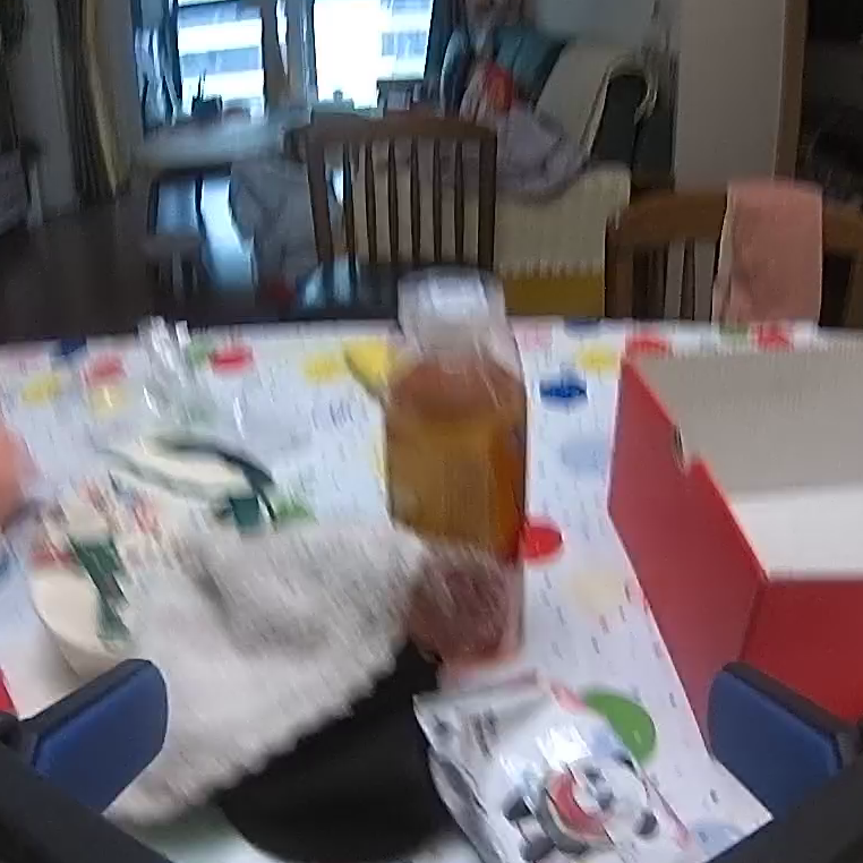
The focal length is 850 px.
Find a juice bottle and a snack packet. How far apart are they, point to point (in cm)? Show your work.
Juice bottle: at (456, 402), depth ≈ 34.2 cm
Snack packet: at (538, 780), depth ≈ 31.8 cm
Gap across the image ≈ 15.4 cm
Depth gap = 34.2 − 31.8 = 2.4 cm
Total distance = √(gap across the image² + depth gap²) = √(15.4² + 2.4²) = 15.6 cm
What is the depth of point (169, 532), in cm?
47.8
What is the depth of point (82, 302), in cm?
301.8
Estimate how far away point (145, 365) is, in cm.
73.0
